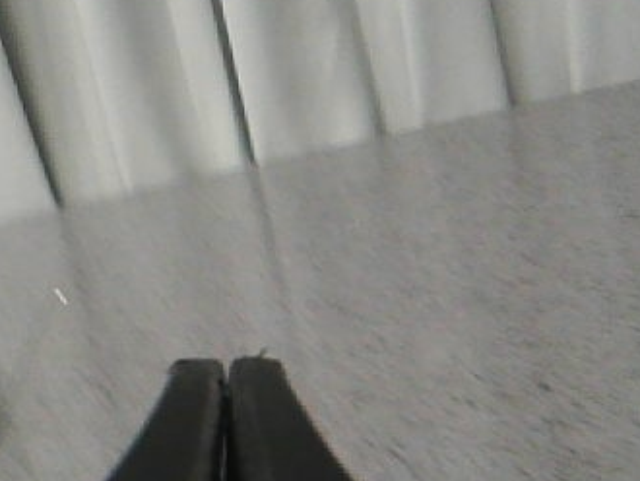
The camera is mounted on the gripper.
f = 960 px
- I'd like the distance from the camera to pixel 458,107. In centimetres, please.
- roughly 81.9 cm
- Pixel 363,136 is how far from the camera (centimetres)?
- roughly 82.7 cm
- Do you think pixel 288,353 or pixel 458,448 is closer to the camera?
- pixel 458,448
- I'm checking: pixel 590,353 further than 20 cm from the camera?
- yes
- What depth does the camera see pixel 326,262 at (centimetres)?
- roughly 57.4 cm
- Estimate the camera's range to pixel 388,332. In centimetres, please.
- roughly 47.4 cm
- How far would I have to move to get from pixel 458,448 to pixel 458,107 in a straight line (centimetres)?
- roughly 48.9 cm
